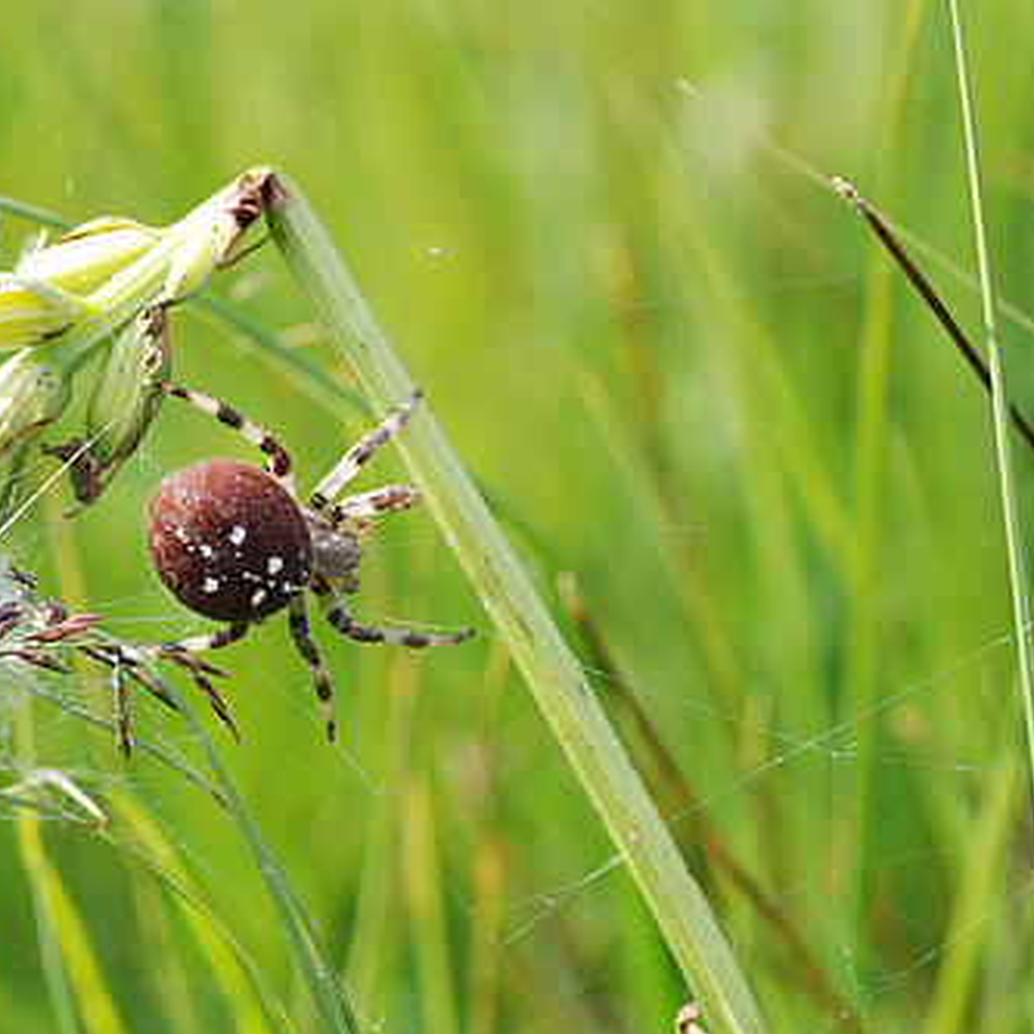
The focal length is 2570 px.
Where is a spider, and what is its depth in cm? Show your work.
Position in the image: (271, 541)
Edges: (163, 479), (454, 644)
Span in pixels = sqrt((454 - 163)**2 + (644 - 479)**2) = 335 px
Physical span ~ 2.8 cm
Depth = focal length * physical span / span in pixels = 2570 * 2.8 / 335 = 21.5 cm
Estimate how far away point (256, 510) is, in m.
0.212
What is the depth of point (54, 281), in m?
0.195
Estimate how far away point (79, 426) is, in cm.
19.9
